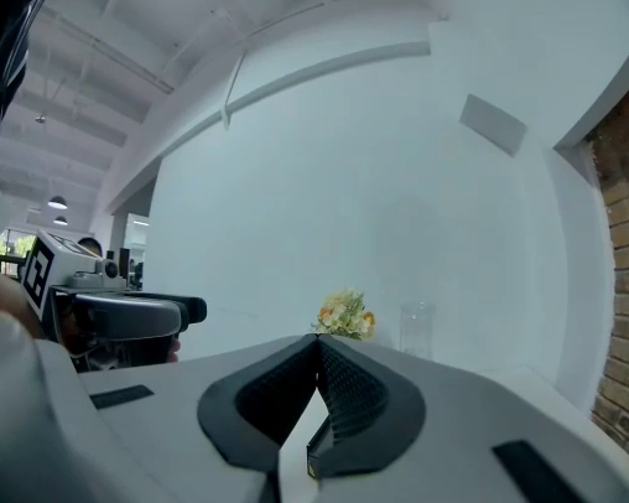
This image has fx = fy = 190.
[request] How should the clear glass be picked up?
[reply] Gently, by its sides.
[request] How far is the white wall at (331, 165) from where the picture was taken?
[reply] 27.1 inches.
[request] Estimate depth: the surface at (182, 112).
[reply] 51.1 inches.
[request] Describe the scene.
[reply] A dark gripper is in the foreground over a pale surface, with a bunch of yellow, white and orange flowers and a clear glass beyond it. Another hand-held gripper device with a black and white marker is at the left. A large white wall fills the background, with brick at the right edge.
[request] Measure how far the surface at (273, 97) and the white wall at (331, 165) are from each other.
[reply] 25.6 inches.
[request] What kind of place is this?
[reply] It looks like an indoor space with high white walls, a beamed ceiling and some brick at the right.
